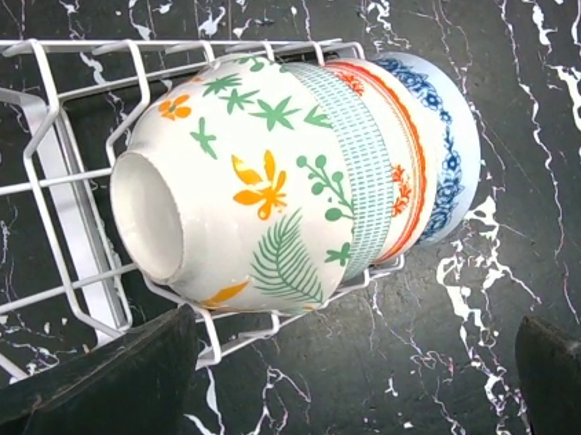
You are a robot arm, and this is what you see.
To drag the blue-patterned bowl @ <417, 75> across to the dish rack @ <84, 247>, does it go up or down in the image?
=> Down
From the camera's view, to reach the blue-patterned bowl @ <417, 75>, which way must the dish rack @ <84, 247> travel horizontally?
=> Right
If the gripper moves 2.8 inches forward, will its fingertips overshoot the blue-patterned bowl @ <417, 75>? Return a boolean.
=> False
